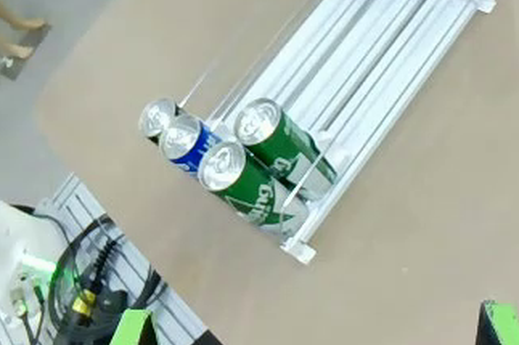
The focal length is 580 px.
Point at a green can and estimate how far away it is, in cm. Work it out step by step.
Location: (264, 127)
Opposite edges: (269, 166), (304, 131)
Size in the image = √((304 − 269)² + (166 − 131)²) = 49 px
Actual size ≈ 4.8 cm
Distance = focal length × actual size / size in the image = 580 × 4.8 / 49 = 56.8 cm
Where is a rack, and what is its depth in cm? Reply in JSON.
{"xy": [354, 56], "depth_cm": 71.7}
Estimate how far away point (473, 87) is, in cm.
63.1
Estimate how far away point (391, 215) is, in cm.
59.4
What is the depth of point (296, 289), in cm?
59.7
